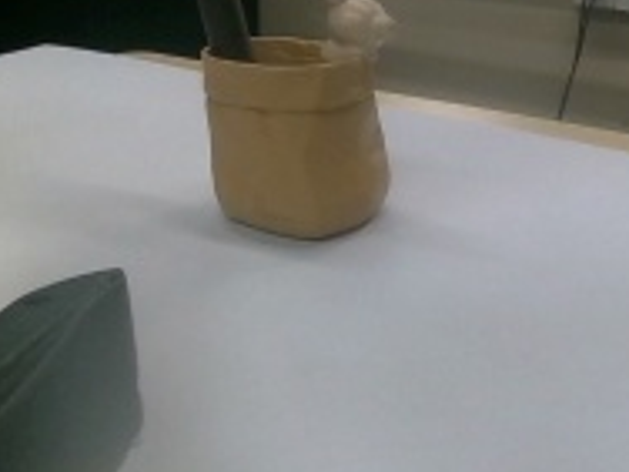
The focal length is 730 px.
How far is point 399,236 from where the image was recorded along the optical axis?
1.093ft

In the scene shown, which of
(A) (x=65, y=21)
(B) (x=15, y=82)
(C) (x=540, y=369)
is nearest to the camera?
(C) (x=540, y=369)

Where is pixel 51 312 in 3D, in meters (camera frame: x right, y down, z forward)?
(-0.026, 0.008, 0.078)

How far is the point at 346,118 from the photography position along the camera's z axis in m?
0.317

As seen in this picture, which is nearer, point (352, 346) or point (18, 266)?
point (352, 346)

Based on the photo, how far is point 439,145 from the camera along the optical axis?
44.1cm

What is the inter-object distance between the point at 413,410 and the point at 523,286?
0.090 meters

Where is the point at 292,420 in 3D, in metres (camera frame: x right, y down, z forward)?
(-0.006, 0.056, 0.225)

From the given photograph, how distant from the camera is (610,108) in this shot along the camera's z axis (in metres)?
1.450

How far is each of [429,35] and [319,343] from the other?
1.465m

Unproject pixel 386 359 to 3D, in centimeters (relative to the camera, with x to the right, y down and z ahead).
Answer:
(2.5, 4.3, 25.0)

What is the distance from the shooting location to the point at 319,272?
0.307 m

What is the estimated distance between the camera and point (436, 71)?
164.5 centimetres

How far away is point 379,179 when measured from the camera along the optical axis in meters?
0.339

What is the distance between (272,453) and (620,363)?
121mm

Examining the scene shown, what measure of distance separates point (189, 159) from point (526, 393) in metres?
0.266

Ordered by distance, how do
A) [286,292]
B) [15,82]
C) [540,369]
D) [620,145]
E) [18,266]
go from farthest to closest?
[15,82], [620,145], [18,266], [286,292], [540,369]

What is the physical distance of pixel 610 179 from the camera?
0.384 meters

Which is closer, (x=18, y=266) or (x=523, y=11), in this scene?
(x=18, y=266)

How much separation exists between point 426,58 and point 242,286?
1.441 meters

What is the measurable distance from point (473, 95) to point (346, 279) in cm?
140.0

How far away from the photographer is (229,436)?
0.221m

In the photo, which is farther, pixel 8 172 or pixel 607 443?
pixel 8 172
